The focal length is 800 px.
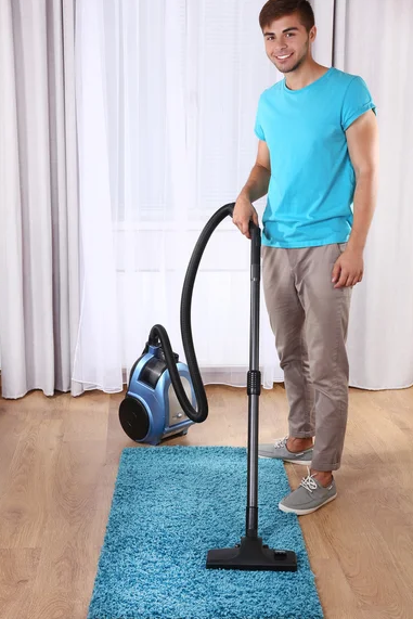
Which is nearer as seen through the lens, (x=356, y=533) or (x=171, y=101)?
(x=356, y=533)

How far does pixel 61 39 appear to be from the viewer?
137 inches

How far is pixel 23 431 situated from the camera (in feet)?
10.7

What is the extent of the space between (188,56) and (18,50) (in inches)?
29.1

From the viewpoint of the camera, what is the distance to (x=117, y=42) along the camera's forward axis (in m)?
3.52

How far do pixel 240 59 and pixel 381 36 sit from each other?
64 cm

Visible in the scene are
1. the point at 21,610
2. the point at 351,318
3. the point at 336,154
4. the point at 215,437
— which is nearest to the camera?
the point at 21,610

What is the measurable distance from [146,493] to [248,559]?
57 centimetres

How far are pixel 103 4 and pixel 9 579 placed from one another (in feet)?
8.06

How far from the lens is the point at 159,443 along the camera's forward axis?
3.13 meters

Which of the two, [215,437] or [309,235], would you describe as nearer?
[309,235]

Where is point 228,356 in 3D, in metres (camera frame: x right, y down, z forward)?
(0.10, 0.22, 3.84)

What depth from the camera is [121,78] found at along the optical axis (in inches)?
140

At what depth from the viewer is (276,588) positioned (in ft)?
6.79

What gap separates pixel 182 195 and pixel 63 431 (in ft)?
3.90

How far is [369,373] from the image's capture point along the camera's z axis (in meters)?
3.84

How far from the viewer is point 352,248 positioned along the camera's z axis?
92.7 inches

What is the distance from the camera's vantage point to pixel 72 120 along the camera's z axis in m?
3.52

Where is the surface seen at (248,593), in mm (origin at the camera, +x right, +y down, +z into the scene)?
(109, 730, 2049)

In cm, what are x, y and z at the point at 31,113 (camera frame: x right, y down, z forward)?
(-77, -86, 353)

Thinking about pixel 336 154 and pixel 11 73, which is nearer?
pixel 336 154

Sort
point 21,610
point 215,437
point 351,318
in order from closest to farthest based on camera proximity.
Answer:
point 21,610 < point 215,437 < point 351,318

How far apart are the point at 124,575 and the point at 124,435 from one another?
113 cm
